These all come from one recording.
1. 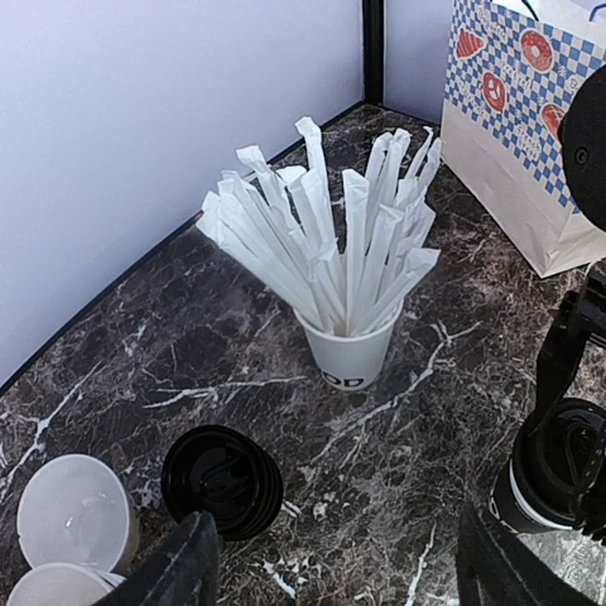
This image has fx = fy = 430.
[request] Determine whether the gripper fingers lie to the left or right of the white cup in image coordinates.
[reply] Right.
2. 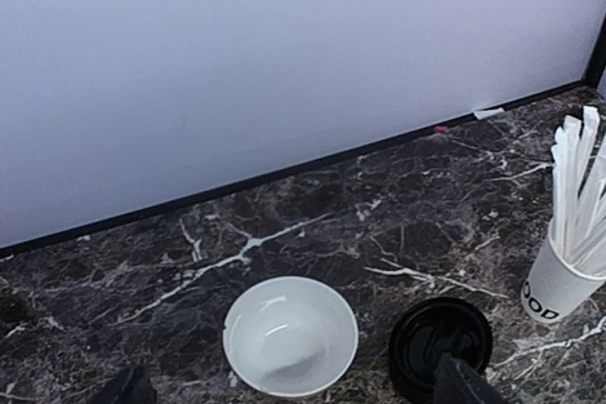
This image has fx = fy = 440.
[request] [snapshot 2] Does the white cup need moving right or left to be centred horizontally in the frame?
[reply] Left.
